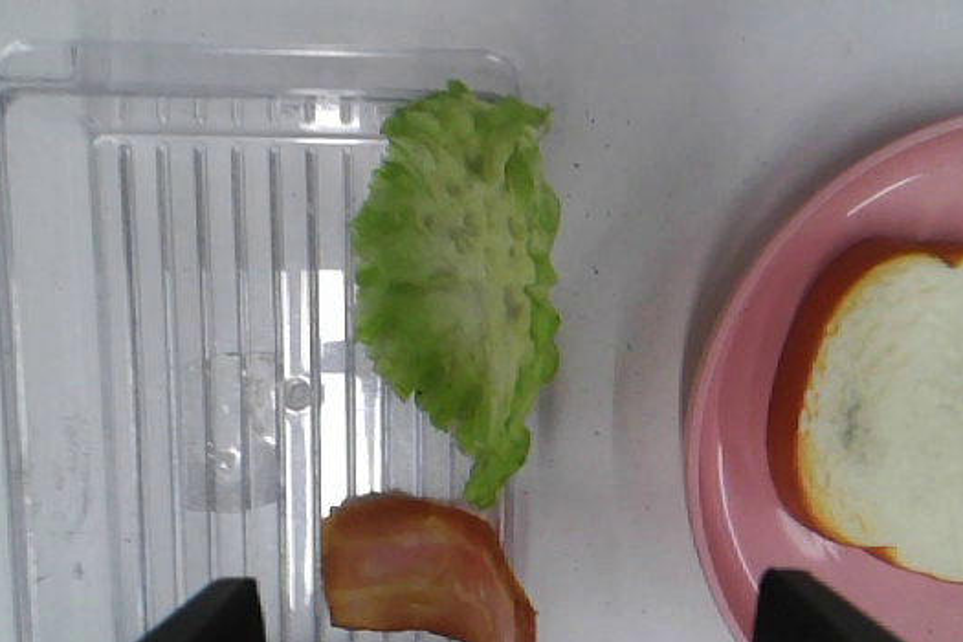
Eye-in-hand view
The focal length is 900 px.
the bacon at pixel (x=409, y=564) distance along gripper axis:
6.1 inches.
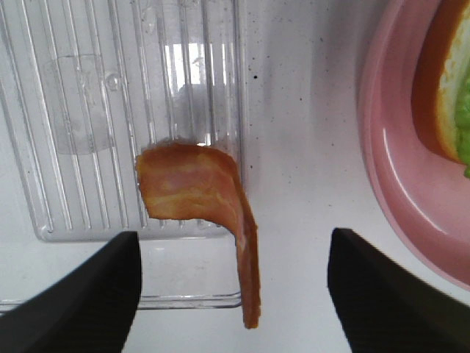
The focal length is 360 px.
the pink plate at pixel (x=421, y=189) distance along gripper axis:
3.0 inches.
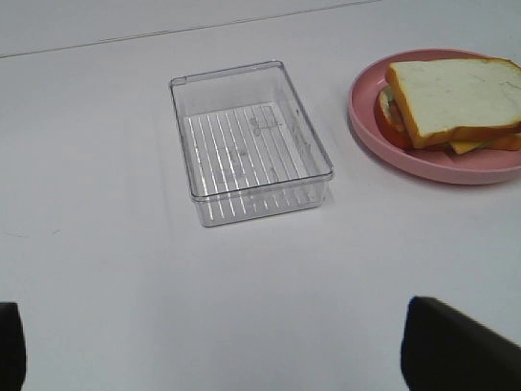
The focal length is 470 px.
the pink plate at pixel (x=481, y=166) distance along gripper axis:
13.9 inches.
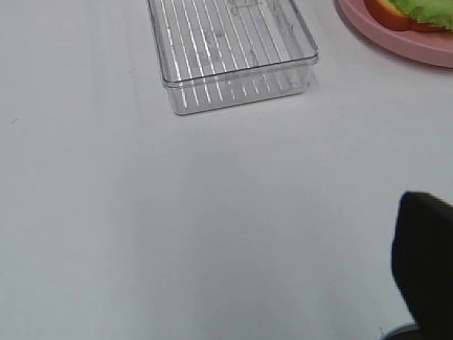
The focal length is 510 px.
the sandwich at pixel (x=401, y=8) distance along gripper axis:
15.0 inches.
